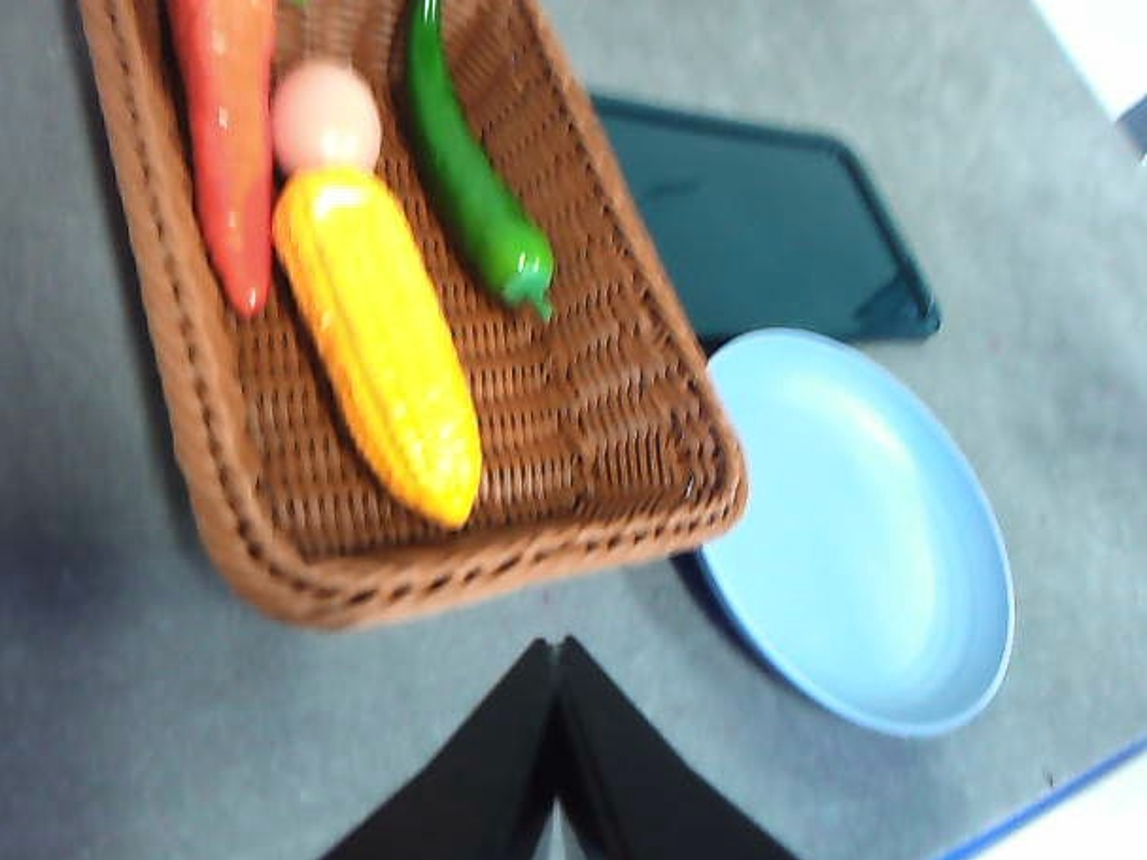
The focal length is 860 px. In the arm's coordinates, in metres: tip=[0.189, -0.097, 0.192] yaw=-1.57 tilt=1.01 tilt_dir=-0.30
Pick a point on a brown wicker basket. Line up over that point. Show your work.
Brown wicker basket: pixel (611, 454)
Going straight down, the gripper lands at: (301, 855)
Error right in the picture: about 0.095 m
Error up in the picture: about 0.152 m
Picture right, in the arm's axes = (cos(yaw), sin(yaw)) = (cos(-1.57), sin(-1.57)) = (0.001, -1.000)
Picture up, in the arm's axes = (-sin(yaw), cos(yaw)) = (1.000, 0.001)
Move = error right * picture right + error up * picture up = 0.095 * (0.001, -1.000) + 0.152 * (1.000, 0.001) = (0.152, -0.095) m
Target = tip + move = (0.189, -0.097) + (0.152, -0.095) = (0.341, -0.192) m
Distance to move = sqrt(0.152^2 + (-0.095)^2) = 0.179 m
Already lined up (within 0.02 m)? 0.179 >= 0.02, so no
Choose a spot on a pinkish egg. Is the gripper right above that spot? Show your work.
Pinkish egg: pixel (325, 112)
Going straight down, the gripper lands at: (301, 855)
Error right in the picture: about -0.044 m, ignoring height (the point only appears right of the landing spot because of the viewpoint)
Error up in the picture: about 0.248 m
Picture right, in the arm's axes = (cos(yaw), sin(yaw)) = (cos(-1.57), sin(-1.57)) = (0.001, -1.000)
Picture up, in the arm's axes = (-sin(yaw), cos(yaw)) = (1.000, 0.001)
Move = error right * picture right + error up * picture up = -0.044 * (0.001, -1.000) + 0.248 * (1.000, 0.001) = (0.248, 0.044) m
Target = tip + move = (0.189, -0.097) + (0.248, 0.044) = (0.437, -0.053) m
Distance to move = sqrt(0.248^2 + 0.044^2) = 0.252 m
Lined up (within 0.02 m)? 0.252 >= 0.02, so no
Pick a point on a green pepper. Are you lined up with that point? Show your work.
Green pepper: pixel (501, 244)
Going straight down, the gripper lands at: (301, 855)
Error right in the picture: about 0.033 m
Error up in the picture: about 0.221 m
Picture right, in the arm's axes = (cos(yaw), sin(yaw)) = (cos(-1.57), sin(-1.57)) = (0.001, -1.000)
Picture up, in the arm's axes = (-sin(yaw), cos(yaw)) = (1.000, 0.001)
Move = error right * picture right + error up * picture up = 0.033 * (0.001, -1.000) + 0.221 * (1.000, 0.001) = (0.221, -0.033) m
Target = tip + move = (0.189, -0.097) + (0.221, -0.033) = (0.410, -0.130) m
Distance to move = sqrt(0.221^2 + (-0.033)^2) = 0.223 m
Lined up (within 0.02 m)? 0.223 >= 0.02, so no
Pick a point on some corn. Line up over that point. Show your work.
Corn: pixel (342, 235)
Going straight down, the gripper lands at: (301, 855)
Error right in the picture: about -0.030 m, ignoring height (the point only appears right of the landing spot because of the viewpoint)
Error up in the picture: about 0.184 m
Picture right, in the arm's axes = (cos(yaw), sin(yaw)) = (cos(-1.57), sin(-1.57)) = (0.001, -1.000)
Picture up, in the arm's axes = (-sin(yaw), cos(yaw)) = (1.000, 0.001)
Move = error right * picture right + error up * picture up = -0.030 * (0.001, -1.000) + 0.184 * (1.000, 0.001) = (0.184, 0.030) m
Target = tip + move = (0.189, -0.097) + (0.184, 0.030) = (0.373, -0.067) m
Distance to move = sqrt(0.184^2 + 0.030^2) = 0.186 m
Already lined up (within 0.02 m)? 0.186 >= 0.02, so no
